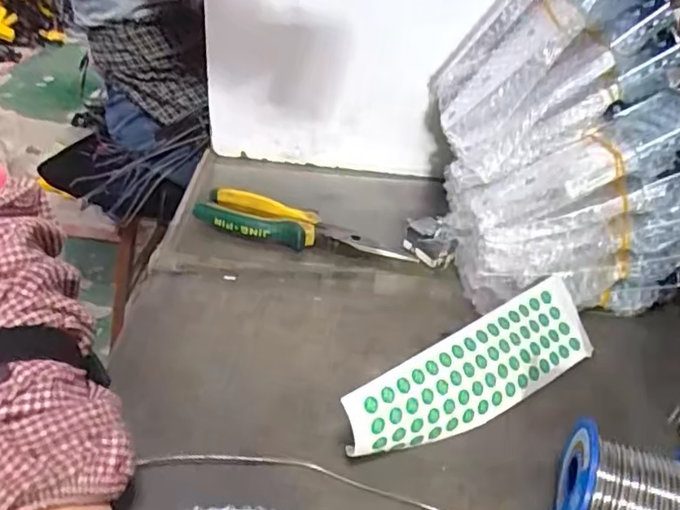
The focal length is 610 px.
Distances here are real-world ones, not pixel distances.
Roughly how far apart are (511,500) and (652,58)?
0.33 m

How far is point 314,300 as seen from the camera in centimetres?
47.5

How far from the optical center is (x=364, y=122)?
617 mm

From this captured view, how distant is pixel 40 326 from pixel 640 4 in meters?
0.44

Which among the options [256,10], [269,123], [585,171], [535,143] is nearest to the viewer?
[585,171]

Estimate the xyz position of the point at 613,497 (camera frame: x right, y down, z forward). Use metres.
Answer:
(0.140, 0.124, 0.309)

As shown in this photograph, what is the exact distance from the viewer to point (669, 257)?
1.497 ft

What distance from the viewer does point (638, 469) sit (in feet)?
1.03

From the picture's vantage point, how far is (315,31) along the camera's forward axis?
1.868 ft

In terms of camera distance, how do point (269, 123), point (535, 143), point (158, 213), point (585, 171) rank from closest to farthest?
point (585, 171) < point (535, 143) < point (269, 123) < point (158, 213)

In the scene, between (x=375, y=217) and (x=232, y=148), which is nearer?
(x=375, y=217)

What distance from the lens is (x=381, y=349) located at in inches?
17.13

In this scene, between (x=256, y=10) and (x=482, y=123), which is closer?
(x=482, y=123)

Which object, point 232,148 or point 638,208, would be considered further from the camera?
point 232,148

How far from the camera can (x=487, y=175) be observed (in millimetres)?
503

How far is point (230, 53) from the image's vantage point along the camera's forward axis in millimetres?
602

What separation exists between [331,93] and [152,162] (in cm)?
22.6

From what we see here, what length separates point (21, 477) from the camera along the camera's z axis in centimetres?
24.5

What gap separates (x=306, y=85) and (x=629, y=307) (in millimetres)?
355

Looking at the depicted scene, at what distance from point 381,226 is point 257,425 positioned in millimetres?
262

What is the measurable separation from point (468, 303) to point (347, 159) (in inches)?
9.39

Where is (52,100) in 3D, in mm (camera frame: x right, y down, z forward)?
(-1181, -633, 2513)

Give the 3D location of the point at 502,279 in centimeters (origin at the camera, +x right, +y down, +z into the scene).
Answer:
(12.4, 1.9, 46.7)
